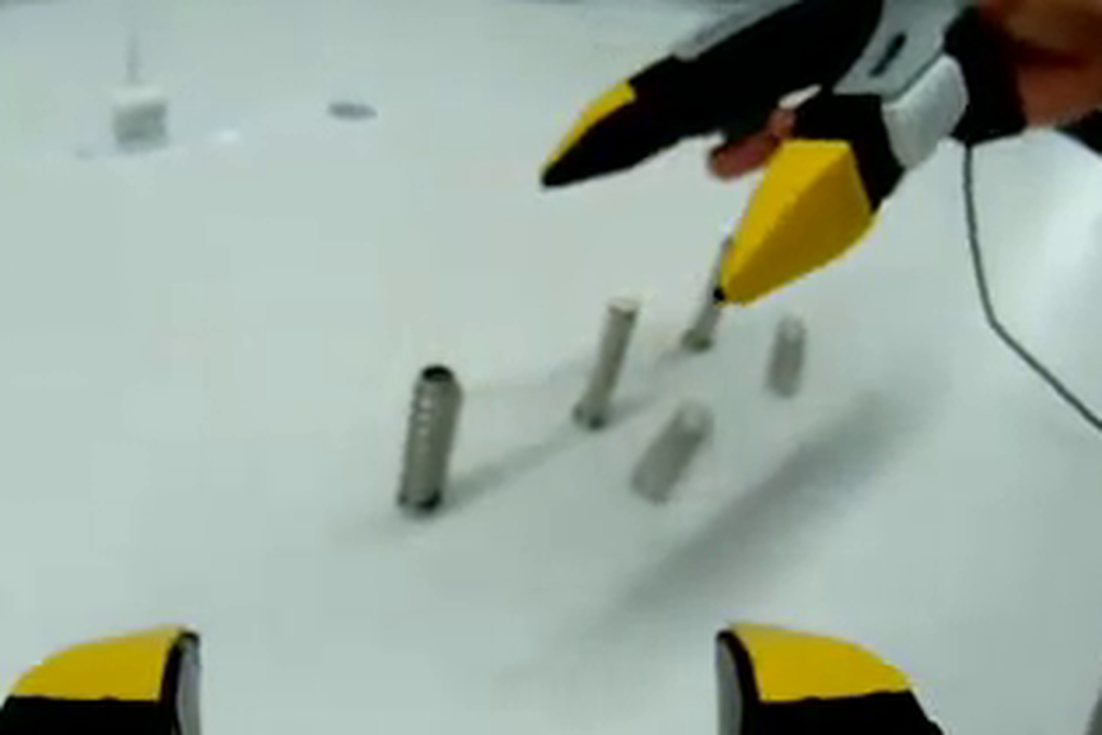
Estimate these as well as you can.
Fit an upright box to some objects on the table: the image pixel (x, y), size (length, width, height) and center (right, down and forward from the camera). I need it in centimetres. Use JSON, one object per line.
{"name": "metal cylinder", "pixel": [435, 407], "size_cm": [1.4, 1.3, 5.6], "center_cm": [-4.0, 2.7, 23.6]}

